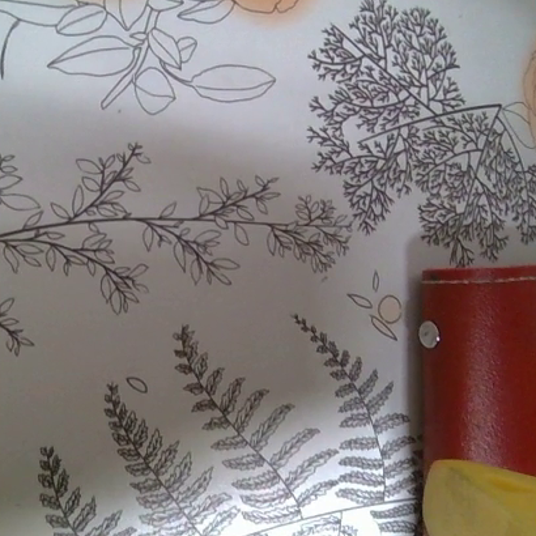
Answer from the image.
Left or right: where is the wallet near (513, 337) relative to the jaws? right
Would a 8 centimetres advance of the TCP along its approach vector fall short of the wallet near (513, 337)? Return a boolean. false
